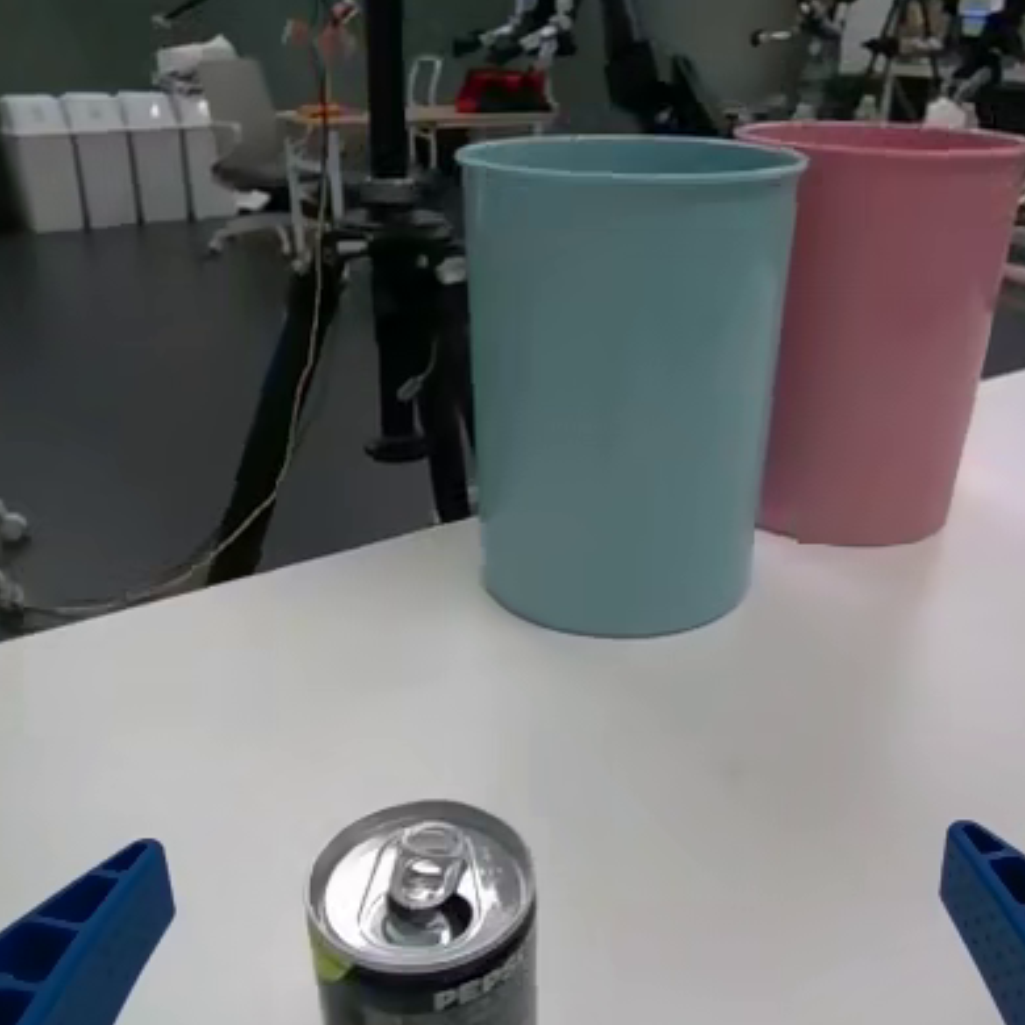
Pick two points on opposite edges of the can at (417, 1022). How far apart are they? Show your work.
Physical span ≈ 5.1 cm
Opposite edges: (324, 1022), (537, 1022)
Span in pixels = 537 − 324 = 213 px
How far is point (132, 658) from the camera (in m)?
0.498
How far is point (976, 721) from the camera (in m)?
0.460
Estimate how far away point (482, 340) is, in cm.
48.7
